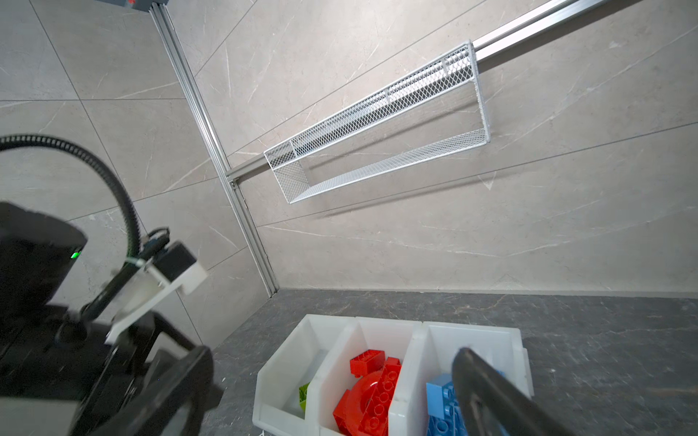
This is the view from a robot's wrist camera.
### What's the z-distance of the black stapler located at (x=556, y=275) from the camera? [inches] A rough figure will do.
not in this picture

### Where in the image do you see the worktop, and how far from the camera (in inches)?
(x=604, y=339), 13 inches

### What is the distance between the camera and point (x=601, y=87)? [inches] A rough figure will do.
14

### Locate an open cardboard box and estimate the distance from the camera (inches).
no open cardboard box in view

